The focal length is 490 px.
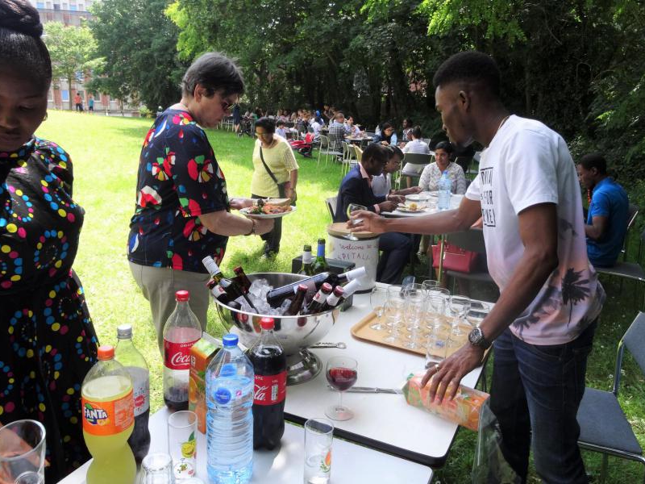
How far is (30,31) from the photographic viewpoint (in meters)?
1.32

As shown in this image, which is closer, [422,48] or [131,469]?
[131,469]

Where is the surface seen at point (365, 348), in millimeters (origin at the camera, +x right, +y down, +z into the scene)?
(182, 449, 2066)

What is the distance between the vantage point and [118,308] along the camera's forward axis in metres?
4.68

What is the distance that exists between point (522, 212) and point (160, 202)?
1576 mm

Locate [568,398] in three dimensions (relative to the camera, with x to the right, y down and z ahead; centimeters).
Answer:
(87, 55, 173)

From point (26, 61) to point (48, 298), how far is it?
694mm

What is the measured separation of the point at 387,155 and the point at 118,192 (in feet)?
20.4

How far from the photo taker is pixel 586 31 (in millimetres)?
15092

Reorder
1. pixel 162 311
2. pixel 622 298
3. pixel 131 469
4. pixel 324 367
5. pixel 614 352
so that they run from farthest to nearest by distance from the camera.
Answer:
pixel 622 298, pixel 614 352, pixel 162 311, pixel 324 367, pixel 131 469

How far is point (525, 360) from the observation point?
5.92 feet

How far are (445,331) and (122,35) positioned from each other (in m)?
38.4

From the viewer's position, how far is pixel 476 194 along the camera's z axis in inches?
92.8

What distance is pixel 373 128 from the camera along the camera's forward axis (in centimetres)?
2490

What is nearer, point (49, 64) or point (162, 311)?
point (49, 64)

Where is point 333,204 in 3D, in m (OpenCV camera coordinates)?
(0.13, -0.44, 5.71)

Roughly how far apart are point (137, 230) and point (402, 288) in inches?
52.7

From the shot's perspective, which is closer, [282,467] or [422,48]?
[282,467]

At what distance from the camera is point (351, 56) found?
21.6m

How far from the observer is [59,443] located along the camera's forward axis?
1512mm

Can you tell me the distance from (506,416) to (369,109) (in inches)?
1015

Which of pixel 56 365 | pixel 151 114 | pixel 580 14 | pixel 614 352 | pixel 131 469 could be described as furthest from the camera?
pixel 151 114

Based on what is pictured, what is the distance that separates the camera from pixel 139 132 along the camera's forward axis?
71.8 ft
